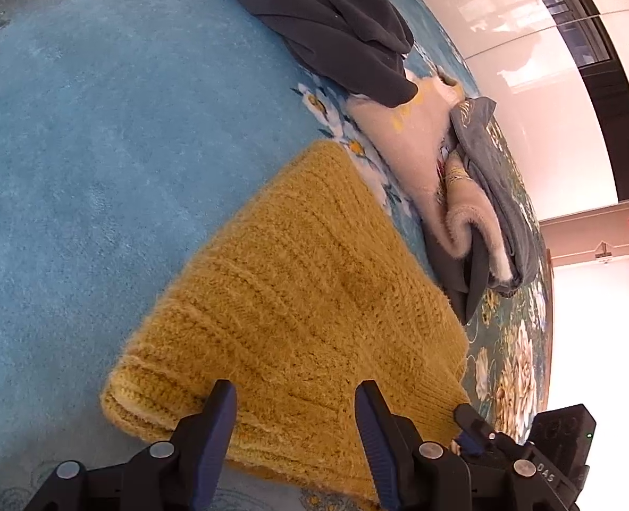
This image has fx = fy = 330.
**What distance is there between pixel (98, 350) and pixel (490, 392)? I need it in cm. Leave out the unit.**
54.9

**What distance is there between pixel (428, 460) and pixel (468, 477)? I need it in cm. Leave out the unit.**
1.2

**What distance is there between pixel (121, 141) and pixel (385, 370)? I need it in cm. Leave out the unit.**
22.1

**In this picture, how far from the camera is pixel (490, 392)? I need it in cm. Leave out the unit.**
45.6

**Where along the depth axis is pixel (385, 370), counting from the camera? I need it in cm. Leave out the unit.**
20.0

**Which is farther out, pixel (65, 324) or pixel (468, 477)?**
pixel (65, 324)

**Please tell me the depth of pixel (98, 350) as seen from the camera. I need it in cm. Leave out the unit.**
13.2

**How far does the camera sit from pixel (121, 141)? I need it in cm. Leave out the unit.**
16.6

